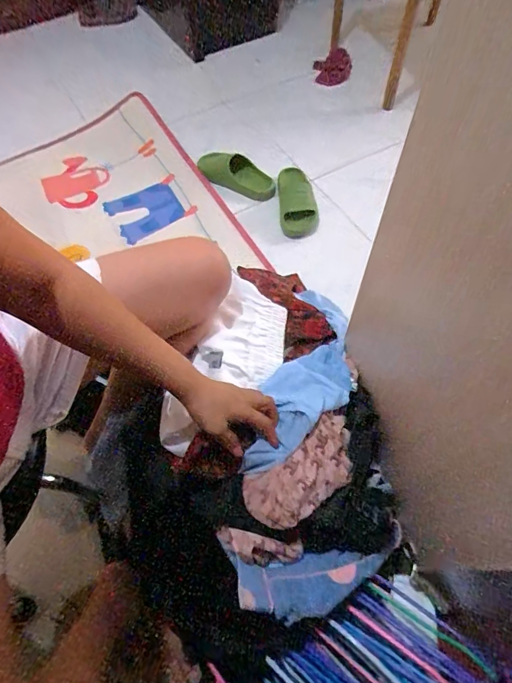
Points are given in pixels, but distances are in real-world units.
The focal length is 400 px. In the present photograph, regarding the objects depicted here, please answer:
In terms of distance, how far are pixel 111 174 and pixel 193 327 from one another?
86.5 centimetres

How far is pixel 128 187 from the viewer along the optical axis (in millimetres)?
1234

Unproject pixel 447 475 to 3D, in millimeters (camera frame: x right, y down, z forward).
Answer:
(278, 194, 585)

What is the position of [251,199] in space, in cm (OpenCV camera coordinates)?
(-1.4, -41.0, 116.4)

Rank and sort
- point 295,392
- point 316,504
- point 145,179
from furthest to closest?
point 145,179 → point 295,392 → point 316,504

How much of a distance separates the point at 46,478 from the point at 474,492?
0.623 meters

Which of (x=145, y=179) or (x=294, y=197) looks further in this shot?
(x=145, y=179)

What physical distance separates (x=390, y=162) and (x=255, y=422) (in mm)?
927

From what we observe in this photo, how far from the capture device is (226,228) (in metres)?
1.103

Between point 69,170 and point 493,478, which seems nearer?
point 493,478

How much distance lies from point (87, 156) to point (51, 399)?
1071 millimetres

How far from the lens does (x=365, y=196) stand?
1.132 m

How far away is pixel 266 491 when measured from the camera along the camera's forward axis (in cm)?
52.9

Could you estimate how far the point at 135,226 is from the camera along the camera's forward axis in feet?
3.771

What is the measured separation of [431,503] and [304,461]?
8.26 inches

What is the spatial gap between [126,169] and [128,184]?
0.057 m

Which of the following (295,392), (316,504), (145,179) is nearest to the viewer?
(316,504)

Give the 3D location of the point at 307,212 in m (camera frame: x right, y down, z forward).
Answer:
(0.143, -0.356, 1.113)

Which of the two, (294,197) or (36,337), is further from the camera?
(294,197)

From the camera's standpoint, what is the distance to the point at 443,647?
49.6 cm

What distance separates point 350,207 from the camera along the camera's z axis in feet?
3.740

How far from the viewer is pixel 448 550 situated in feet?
1.825

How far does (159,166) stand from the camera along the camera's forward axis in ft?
4.030
